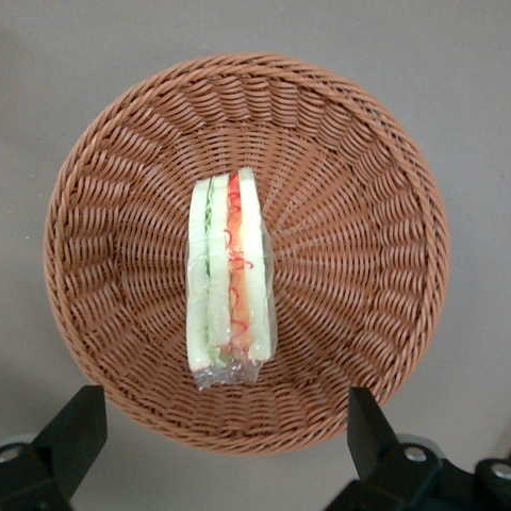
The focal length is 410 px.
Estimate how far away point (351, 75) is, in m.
0.327
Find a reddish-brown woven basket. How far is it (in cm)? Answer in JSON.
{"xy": [363, 267], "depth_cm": 33.3}
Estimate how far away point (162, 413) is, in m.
0.323
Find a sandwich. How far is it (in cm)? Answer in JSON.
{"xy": [229, 272], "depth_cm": 25.4}
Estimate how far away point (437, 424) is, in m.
0.366
